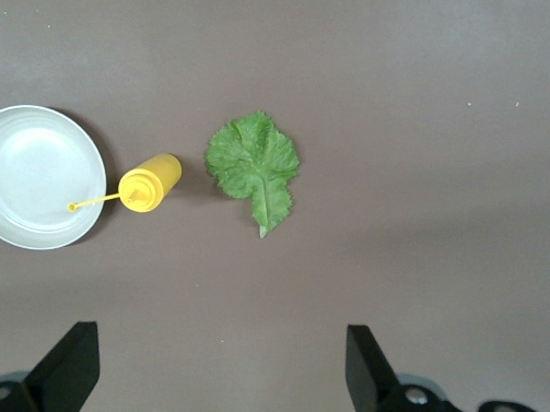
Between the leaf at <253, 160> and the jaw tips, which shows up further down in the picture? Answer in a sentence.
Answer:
In the picture, the jaw tips appear further down.
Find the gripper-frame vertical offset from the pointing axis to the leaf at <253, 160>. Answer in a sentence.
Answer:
In the wrist camera image, the vertical offset of the leaf at <253, 160> from the gripper's pointing line is 4.1 centimetres up.
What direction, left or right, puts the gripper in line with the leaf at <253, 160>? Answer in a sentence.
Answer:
The side of the gripper that the leaf at <253, 160> is on is the right.
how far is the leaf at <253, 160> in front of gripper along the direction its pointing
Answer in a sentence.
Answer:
The along-axis distance from the fingertips to the leaf at <253, 160> works out to 41.1 centimetres.
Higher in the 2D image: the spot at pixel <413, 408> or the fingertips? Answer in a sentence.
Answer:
The fingertips are higher in the 2D image.
